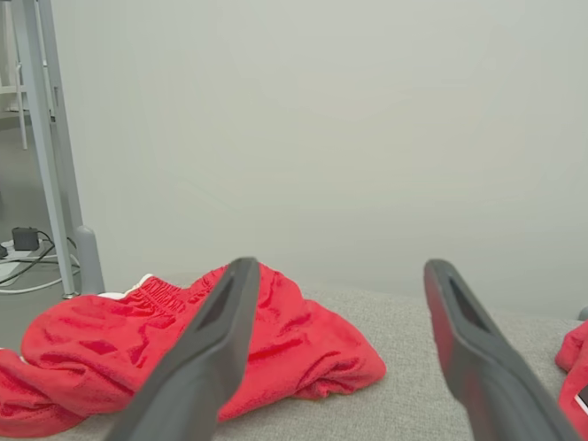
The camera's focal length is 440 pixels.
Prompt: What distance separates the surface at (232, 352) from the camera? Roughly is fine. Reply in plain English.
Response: 81 mm or so.

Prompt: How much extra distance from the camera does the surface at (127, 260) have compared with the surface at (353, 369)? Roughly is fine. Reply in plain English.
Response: Approximately 655 mm.

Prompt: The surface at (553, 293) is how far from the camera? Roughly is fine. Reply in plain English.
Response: Somewhere near 667 mm.

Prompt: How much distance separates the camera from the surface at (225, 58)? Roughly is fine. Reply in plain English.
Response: That's 729 mm.

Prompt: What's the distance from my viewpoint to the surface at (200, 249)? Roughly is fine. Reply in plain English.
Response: 871 mm from the camera.

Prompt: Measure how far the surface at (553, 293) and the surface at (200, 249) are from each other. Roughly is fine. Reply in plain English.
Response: I'd say 645 mm.

